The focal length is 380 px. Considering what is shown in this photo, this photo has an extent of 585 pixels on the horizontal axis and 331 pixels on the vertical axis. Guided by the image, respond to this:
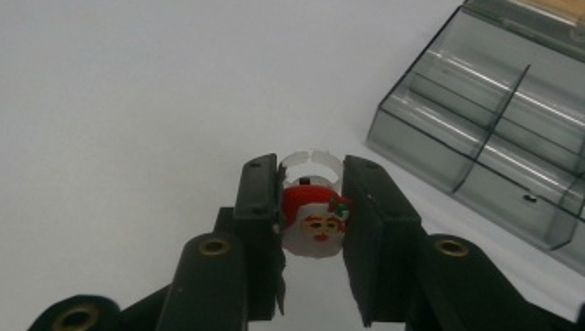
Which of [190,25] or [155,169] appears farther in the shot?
[190,25]

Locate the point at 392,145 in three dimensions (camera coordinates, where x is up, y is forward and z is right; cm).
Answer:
(1.2, 23.7, 6.1)

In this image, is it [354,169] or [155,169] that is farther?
[155,169]

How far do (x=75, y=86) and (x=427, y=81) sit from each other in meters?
0.259

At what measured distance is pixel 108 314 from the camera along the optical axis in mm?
56

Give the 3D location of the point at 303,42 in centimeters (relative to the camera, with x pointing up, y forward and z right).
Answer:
(10.1, 31.2, 0.9)

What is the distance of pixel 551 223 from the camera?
0.205 meters

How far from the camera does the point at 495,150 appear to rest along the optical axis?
257mm

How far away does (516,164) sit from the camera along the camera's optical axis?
25.4 cm

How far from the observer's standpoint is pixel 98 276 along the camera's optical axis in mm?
202

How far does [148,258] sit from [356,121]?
0.538 feet

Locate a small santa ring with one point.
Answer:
[314, 216]

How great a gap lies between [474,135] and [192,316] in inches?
9.97

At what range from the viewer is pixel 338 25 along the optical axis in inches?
12.82

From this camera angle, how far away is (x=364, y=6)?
1.122 feet

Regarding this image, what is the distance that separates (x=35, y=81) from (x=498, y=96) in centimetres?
34.2

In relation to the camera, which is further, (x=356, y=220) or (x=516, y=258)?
(x=516, y=258)

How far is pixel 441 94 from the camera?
278mm
